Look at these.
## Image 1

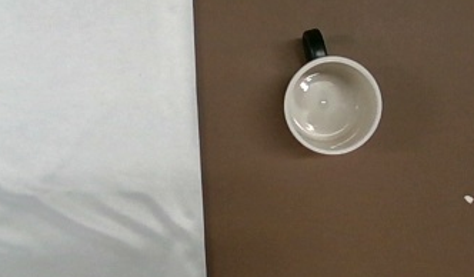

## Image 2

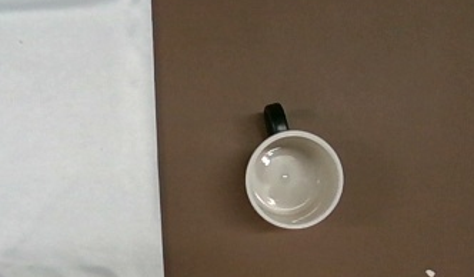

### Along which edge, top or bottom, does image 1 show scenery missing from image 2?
bottom

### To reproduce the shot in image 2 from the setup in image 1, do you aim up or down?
up

